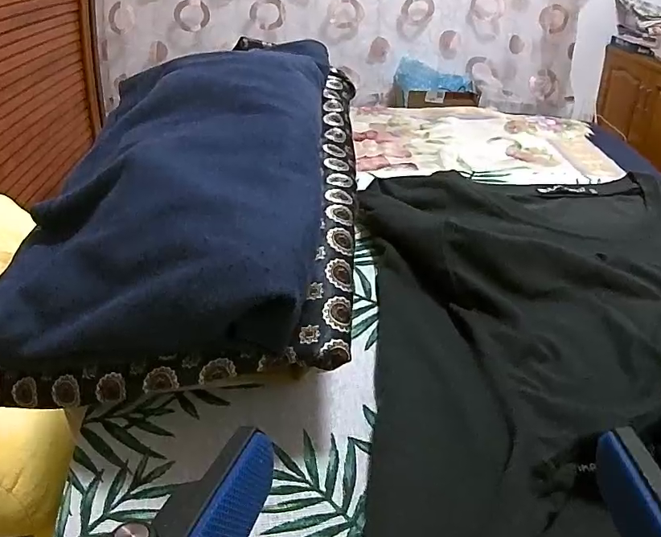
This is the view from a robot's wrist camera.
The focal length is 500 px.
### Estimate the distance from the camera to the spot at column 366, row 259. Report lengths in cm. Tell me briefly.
Somewhere near 29.4 cm.

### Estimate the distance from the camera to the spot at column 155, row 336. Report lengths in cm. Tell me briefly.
Somewhere near 17.2 cm.

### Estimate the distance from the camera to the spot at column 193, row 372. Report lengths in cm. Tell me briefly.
Somewhere near 18.2 cm.

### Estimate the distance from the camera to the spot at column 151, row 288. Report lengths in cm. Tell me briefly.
Somewhere near 17.0 cm.

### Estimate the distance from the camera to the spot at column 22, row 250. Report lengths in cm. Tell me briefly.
Somewhere near 23.1 cm.

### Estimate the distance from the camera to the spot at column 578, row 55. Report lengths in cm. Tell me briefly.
Somewhere near 210.4 cm.

